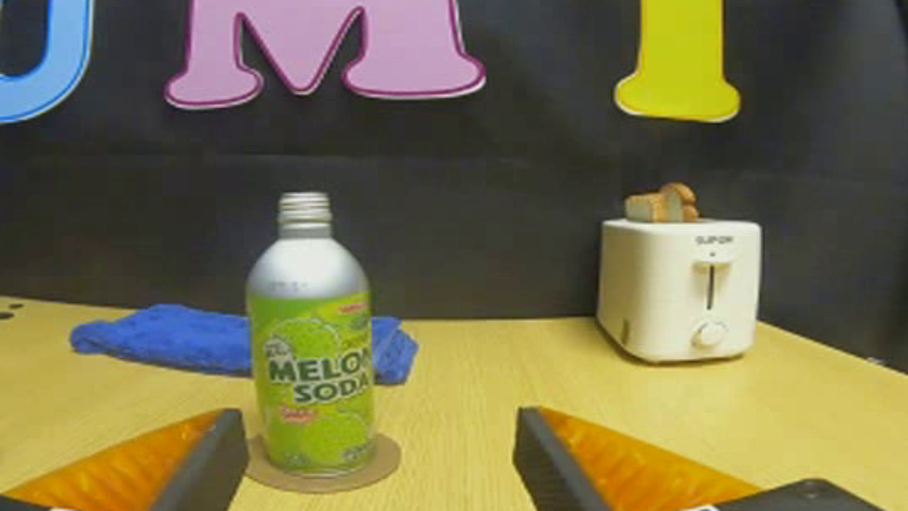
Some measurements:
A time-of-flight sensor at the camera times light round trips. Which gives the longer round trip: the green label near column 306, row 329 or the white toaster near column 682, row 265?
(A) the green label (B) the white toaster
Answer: B
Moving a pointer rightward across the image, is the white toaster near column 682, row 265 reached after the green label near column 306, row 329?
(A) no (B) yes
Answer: B
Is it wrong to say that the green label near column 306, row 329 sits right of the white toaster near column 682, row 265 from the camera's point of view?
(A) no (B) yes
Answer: B
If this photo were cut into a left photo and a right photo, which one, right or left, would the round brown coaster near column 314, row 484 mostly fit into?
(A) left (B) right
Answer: A
